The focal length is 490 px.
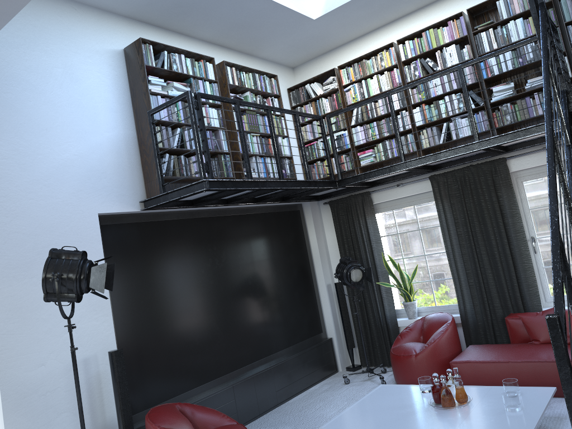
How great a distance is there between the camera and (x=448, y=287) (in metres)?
6.39

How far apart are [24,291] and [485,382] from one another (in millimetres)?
4316

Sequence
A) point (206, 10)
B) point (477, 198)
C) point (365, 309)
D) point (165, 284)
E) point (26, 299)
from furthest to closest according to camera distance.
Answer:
1. point (365, 309)
2. point (477, 198)
3. point (206, 10)
4. point (165, 284)
5. point (26, 299)

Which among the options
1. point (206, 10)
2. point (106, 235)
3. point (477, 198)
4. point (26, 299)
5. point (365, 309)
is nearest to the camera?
point (26, 299)

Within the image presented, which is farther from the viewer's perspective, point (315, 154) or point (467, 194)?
point (315, 154)

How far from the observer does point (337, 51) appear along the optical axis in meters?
7.17

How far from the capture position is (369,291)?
6.84m

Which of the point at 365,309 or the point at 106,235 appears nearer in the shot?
the point at 106,235

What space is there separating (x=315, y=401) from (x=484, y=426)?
2528mm

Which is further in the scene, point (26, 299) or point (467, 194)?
point (467, 194)

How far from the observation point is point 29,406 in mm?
3733

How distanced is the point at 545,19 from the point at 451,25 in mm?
2512

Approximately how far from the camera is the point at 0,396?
3.60 metres

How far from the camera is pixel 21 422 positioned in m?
3.67

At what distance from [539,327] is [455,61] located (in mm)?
3108

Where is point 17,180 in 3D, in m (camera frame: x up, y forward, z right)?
(0.12, 4.03, -2.18)

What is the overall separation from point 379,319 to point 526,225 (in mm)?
2232

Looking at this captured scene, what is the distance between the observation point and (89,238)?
4408 millimetres

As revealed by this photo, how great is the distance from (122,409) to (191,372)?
1105 millimetres

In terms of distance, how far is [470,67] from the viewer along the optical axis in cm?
578

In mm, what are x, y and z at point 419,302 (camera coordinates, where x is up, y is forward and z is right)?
(-1445, 6635, 1793)

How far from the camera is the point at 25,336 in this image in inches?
150

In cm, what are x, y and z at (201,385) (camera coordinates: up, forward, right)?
(-198, 516, -88)
